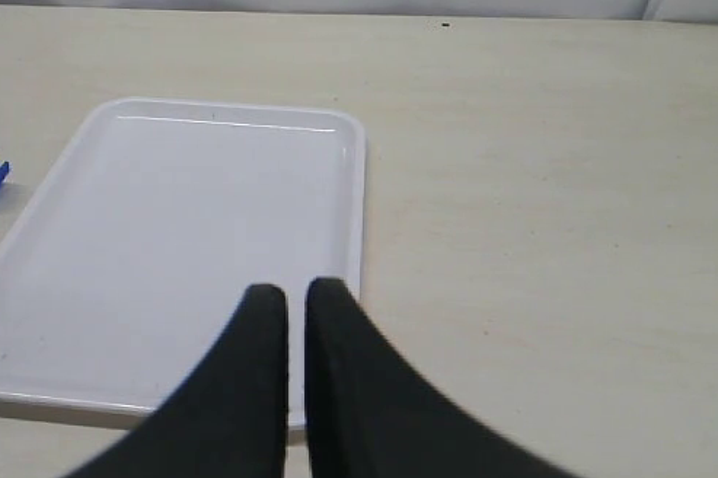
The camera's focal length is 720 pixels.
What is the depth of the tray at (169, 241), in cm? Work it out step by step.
Actual size ≈ 20.5 cm
Edges: (4, 241), (362, 276)
Size in the image = sqrt((362 - 4)^2 + (276 - 241)^2) = 360 px
Depth = focal length * actual size / size in the image = 720 * 20.5 / 360 = 41.0 cm
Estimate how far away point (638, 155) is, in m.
0.507
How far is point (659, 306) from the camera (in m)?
0.388
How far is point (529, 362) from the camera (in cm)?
35.7
